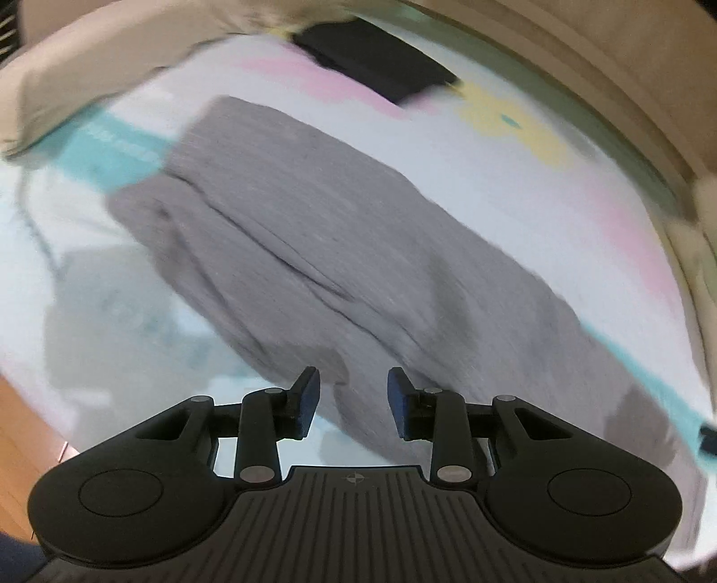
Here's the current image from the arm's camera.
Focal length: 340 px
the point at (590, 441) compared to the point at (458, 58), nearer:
point at (590, 441)
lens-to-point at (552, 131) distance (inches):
22
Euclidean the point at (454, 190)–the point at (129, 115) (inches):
14
